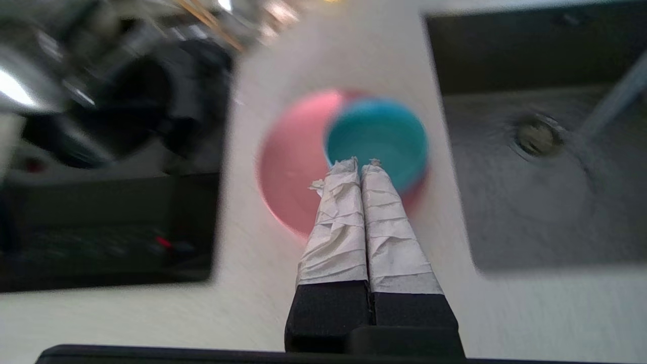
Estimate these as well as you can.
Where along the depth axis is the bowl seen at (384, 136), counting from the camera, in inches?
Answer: 15.8in
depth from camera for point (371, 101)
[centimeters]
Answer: 38.3cm
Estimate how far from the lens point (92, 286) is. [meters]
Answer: 0.386m
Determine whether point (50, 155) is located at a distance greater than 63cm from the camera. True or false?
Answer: false
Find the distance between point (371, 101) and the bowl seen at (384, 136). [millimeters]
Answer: 46mm
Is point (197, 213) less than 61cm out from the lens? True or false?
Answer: true
